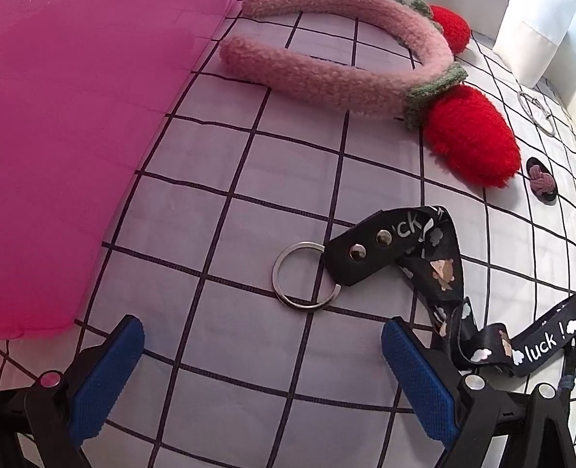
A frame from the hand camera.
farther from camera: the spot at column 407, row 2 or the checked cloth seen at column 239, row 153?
the spot at column 407, row 2
